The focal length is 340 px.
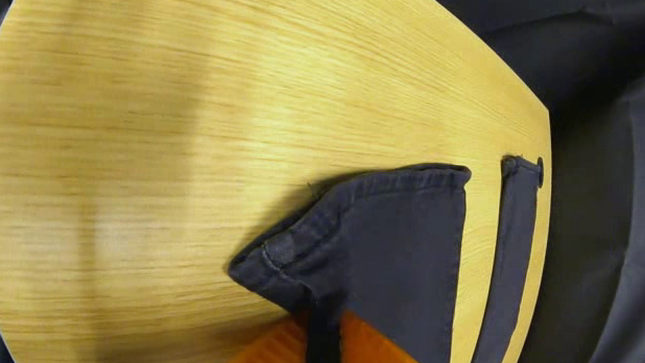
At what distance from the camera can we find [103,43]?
83 millimetres

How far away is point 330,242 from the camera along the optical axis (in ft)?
0.469

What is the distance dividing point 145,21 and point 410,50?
0.159m

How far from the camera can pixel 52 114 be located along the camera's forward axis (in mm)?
75

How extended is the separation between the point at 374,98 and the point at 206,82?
0.091m

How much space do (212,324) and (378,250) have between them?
0.298 ft

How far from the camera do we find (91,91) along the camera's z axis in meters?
0.083

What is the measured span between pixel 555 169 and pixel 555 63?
243 millimetres

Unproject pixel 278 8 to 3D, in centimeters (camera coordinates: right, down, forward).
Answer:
(-2.0, -8.6, 12.7)

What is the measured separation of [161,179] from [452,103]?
0.208m

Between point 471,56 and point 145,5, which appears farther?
point 471,56

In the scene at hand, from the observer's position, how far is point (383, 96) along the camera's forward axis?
0.174 metres

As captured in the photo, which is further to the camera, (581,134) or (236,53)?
(581,134)

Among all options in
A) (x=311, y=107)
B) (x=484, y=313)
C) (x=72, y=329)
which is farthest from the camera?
(x=484, y=313)

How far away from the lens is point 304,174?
139mm

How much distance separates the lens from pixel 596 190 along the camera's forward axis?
1.448ft

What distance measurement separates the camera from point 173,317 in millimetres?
101

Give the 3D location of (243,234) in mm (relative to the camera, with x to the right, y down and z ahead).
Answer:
(-29, 22, 121)

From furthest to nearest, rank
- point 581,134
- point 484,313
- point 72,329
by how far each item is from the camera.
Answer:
point 581,134
point 484,313
point 72,329

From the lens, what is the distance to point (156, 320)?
0.316 feet

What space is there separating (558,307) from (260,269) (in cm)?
64.3

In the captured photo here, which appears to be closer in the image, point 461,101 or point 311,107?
point 311,107

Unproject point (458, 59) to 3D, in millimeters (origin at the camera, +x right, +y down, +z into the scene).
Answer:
(111, -113, 241)
